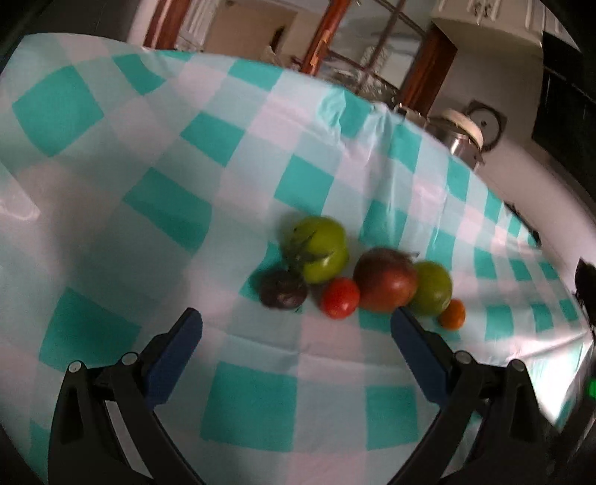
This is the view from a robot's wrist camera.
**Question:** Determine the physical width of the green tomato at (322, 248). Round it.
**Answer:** 6 cm

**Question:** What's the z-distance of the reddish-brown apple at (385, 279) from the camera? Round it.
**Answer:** 18 cm

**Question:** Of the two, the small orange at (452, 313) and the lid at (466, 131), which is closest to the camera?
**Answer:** the small orange

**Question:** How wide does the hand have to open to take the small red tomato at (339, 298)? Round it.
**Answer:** 3 cm

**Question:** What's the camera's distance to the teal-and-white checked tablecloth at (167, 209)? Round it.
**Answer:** 12 cm

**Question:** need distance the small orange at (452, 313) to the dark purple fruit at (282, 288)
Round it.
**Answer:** 21 cm

